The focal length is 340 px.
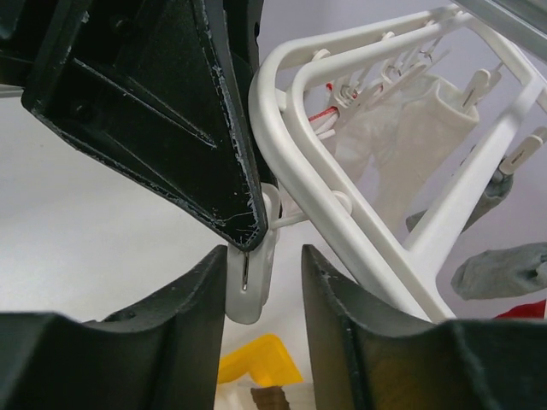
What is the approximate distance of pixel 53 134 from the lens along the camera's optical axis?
61.8 cm

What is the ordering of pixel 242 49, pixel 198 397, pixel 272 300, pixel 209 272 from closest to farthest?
1. pixel 198 397
2. pixel 209 272
3. pixel 242 49
4. pixel 272 300

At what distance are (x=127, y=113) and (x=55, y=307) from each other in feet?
1.478

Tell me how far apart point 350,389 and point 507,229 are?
619mm

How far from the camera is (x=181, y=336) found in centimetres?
7.2

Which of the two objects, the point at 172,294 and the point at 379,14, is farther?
the point at 379,14

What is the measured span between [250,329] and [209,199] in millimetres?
456

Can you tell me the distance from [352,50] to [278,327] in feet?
1.530

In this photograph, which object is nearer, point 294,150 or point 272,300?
point 294,150

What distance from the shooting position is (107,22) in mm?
99

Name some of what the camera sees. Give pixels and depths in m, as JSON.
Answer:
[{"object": "dangling clip", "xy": [251, 282], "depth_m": 0.130}]

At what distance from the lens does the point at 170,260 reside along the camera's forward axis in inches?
21.60

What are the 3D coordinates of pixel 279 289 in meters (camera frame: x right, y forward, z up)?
(0.010, 0.586, -0.142)

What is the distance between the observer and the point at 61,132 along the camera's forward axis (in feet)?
0.348

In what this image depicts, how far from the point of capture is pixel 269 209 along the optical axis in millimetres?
130

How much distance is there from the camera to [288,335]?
1.772 feet

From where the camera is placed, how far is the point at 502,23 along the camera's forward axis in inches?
7.80

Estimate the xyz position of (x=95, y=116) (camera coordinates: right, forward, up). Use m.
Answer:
(-0.061, 0.113, 0.031)
